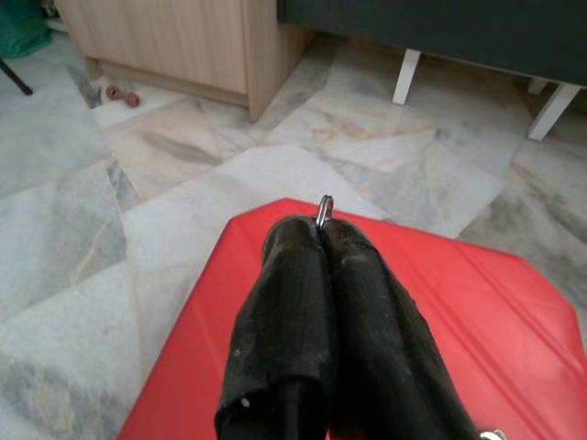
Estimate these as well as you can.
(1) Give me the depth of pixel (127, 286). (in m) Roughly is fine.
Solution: 0.73 m
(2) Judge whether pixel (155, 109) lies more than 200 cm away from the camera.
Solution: no
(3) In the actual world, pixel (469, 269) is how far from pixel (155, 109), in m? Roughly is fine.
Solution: 1.00 m
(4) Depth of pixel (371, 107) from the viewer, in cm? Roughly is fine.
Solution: 111 cm
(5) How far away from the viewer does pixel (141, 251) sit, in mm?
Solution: 777 mm
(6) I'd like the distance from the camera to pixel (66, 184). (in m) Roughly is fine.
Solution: 0.88 m
